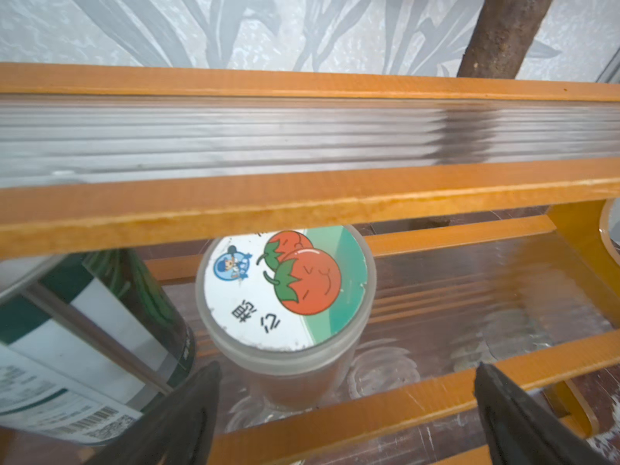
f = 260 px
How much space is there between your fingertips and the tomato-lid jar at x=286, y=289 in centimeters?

4.3 centimeters

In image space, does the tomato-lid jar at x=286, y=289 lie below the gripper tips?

no

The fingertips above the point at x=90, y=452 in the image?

yes

